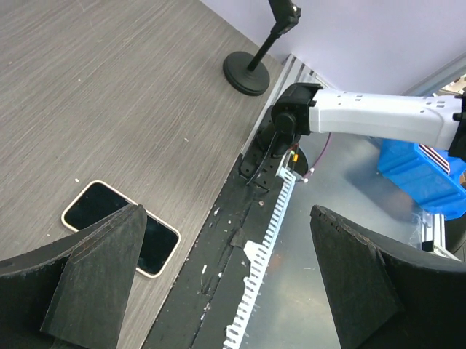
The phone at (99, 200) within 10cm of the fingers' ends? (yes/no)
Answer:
No.
